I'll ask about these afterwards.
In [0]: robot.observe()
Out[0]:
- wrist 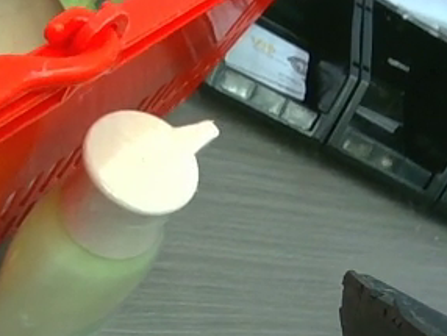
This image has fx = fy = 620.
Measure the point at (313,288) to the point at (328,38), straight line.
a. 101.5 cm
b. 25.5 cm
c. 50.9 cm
b
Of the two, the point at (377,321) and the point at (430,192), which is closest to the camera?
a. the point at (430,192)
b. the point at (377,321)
b
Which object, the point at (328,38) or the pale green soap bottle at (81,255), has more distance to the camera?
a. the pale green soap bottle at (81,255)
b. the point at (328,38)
b
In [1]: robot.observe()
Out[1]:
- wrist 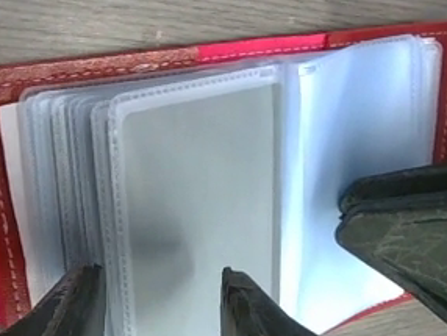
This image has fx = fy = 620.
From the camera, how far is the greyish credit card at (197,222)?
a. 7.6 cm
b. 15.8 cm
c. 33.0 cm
b
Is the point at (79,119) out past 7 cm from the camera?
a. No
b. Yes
b
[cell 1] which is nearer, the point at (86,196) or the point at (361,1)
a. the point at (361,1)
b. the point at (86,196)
b
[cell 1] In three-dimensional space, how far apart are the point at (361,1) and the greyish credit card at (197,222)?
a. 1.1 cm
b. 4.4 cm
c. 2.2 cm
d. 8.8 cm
d
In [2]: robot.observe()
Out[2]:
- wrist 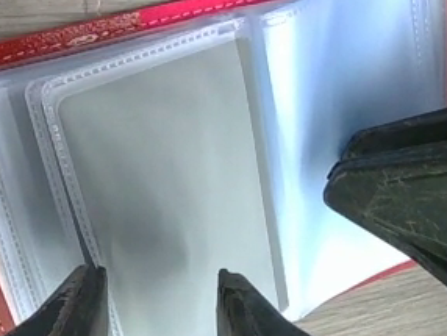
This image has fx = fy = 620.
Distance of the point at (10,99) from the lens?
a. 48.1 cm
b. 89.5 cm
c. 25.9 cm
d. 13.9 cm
d
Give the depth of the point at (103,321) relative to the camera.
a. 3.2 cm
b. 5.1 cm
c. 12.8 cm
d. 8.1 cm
c
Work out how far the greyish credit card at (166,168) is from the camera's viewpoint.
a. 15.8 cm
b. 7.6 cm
a
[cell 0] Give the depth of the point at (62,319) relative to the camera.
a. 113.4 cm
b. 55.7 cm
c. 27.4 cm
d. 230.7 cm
c
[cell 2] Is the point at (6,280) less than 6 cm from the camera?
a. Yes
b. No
b
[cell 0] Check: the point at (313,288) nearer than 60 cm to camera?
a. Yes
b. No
a
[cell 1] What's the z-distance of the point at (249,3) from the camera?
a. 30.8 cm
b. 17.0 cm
b
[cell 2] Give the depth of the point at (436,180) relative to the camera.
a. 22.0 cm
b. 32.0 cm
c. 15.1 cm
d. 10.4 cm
c
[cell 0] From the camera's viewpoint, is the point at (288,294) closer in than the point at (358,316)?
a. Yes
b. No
b
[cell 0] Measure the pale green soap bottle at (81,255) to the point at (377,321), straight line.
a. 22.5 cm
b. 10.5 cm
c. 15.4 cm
c
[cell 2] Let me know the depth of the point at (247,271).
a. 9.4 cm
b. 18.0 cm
b
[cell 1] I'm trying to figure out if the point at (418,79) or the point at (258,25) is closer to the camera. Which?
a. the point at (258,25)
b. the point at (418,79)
a
